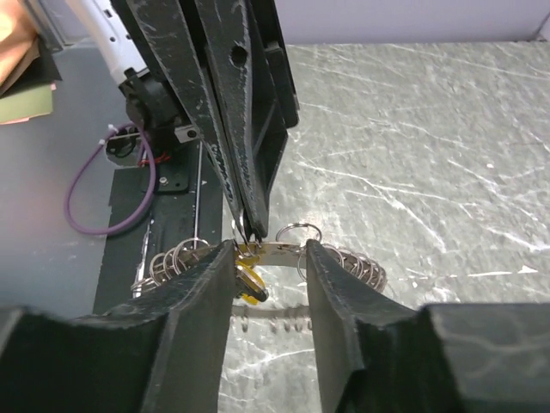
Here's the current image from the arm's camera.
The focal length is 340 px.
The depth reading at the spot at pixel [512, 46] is 0.714m.
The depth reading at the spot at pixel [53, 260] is 0.445m.
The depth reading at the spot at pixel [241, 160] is 0.153m.
